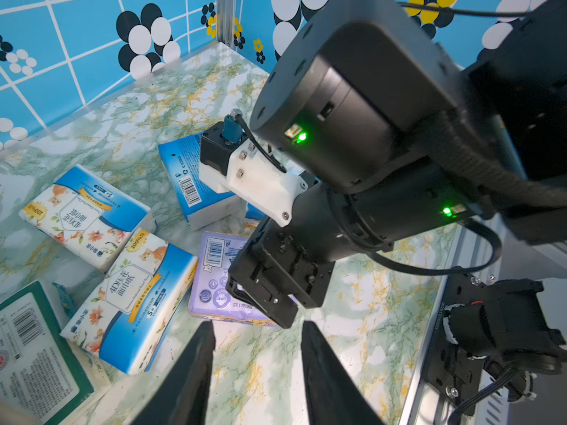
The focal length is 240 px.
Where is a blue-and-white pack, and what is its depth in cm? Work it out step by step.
Position in the image: (204, 205)
Edge pixels: (182, 138), (218, 219)
Apparent size = √((218 - 182)² + (219 - 138)²) = 89 px
Real size ≈ 13.8 cm
Depth = focal length × real size / apparent size = 240 × 13.8 / 89 = 37.2 cm
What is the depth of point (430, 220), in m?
0.117
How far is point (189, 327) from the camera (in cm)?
33.1
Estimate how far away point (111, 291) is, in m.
0.276
